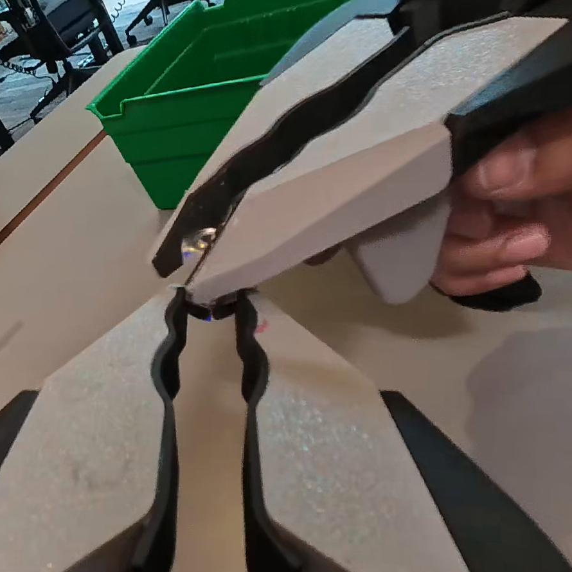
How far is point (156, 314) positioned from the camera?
0.114 m

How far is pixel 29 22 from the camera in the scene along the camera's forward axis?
2.774 metres

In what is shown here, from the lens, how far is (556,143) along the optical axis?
5.83 inches

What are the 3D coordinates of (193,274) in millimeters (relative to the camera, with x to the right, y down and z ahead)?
(-23, -2, 120)

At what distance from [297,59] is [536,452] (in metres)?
0.182

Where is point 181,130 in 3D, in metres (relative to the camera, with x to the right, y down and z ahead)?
(-0.081, -0.111, 0.383)

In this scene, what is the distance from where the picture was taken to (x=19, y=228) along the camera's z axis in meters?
0.505

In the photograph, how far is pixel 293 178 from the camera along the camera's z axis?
0.118m

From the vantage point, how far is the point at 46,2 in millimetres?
2663

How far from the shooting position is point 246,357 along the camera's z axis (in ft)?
0.368

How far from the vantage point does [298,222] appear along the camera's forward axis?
11.7cm

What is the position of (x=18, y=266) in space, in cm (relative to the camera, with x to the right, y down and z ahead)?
(-25.0, -1.7, 45.0)

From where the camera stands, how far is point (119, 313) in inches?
14.28
